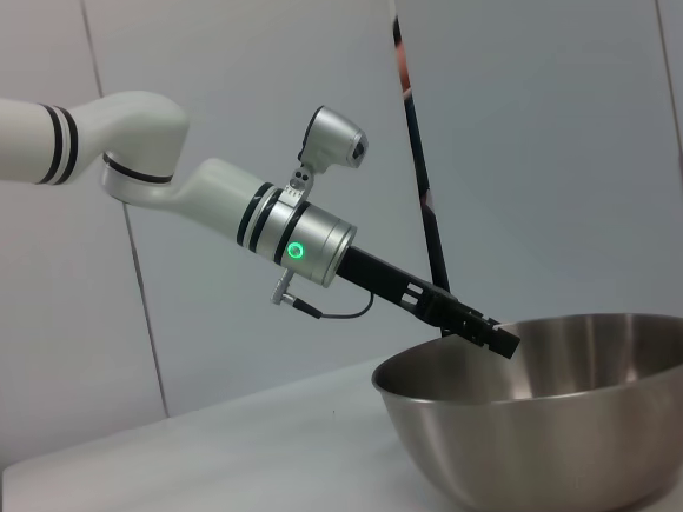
In camera coordinates, the bowl at pixel column 556, row 436 has a depth of 390 millimeters.
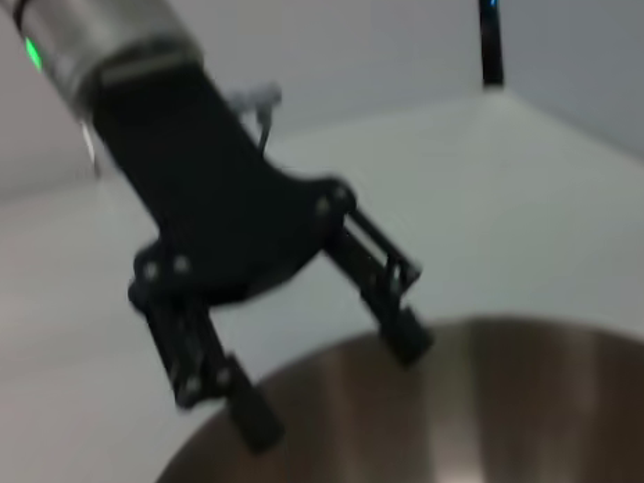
In camera coordinates, the bowl at pixel column 580, row 429 has a depth of 342 millimeters.
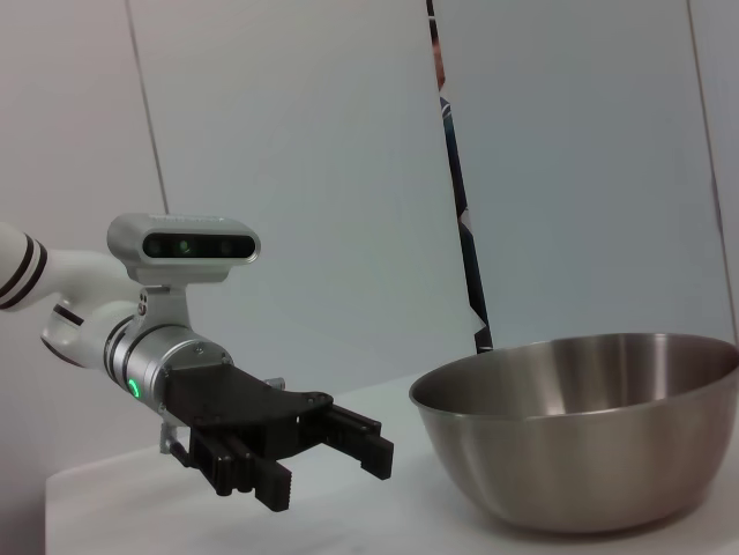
In camera coordinates, pixel column 654, row 109 has a depth of 687 millimeters.
